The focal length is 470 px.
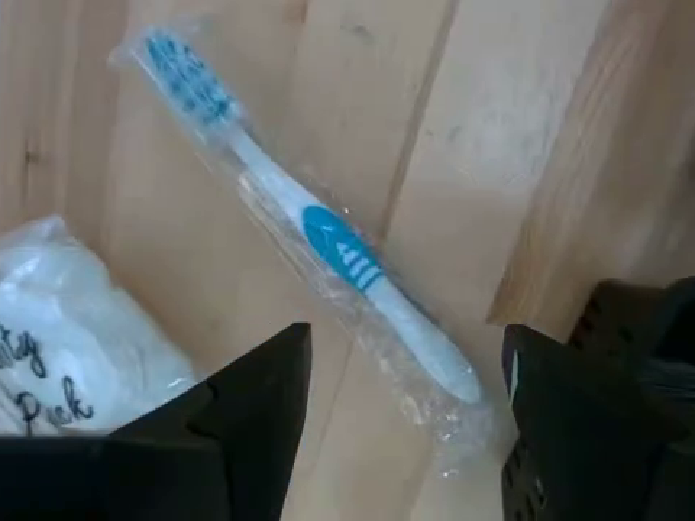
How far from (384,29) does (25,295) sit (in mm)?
133

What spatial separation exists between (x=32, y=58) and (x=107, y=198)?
0.047m

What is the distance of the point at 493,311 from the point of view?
0.165m

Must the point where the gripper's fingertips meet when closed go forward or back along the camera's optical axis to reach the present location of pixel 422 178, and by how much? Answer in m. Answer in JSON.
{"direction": "forward", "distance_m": 0.045}

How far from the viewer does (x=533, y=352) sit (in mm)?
89

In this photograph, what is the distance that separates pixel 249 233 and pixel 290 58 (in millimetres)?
57

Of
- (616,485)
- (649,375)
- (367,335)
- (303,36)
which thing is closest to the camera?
(616,485)

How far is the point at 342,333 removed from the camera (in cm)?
16.8

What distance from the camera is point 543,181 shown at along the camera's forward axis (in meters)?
0.153

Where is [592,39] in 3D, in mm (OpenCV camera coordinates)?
(76, -68, 142)

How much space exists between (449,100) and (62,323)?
13.7cm

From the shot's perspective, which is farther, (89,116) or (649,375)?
(89,116)

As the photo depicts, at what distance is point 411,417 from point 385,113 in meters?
0.110

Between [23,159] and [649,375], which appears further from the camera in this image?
[23,159]

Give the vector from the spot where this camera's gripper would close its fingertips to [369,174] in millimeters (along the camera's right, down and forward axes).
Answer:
(-7, -47, 46)

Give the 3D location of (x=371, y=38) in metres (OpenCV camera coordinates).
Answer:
(0.007, -0.068, 0.144)

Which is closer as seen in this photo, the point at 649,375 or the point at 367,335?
the point at 649,375

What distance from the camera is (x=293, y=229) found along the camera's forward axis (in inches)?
6.16

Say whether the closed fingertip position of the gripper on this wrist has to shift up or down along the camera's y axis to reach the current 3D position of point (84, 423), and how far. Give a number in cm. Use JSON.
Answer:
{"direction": "down", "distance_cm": 3.3}

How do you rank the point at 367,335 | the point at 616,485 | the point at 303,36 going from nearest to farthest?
1. the point at 616,485
2. the point at 303,36
3. the point at 367,335

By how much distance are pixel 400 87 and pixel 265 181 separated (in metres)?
0.052

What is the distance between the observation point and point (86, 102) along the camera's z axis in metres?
0.150

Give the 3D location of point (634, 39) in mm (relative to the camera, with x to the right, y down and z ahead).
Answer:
(89, -68, 142)

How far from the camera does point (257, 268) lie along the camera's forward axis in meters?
0.163

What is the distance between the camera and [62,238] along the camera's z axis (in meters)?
0.148

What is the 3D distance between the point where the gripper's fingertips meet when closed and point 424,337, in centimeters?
5.2

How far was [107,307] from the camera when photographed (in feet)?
0.478
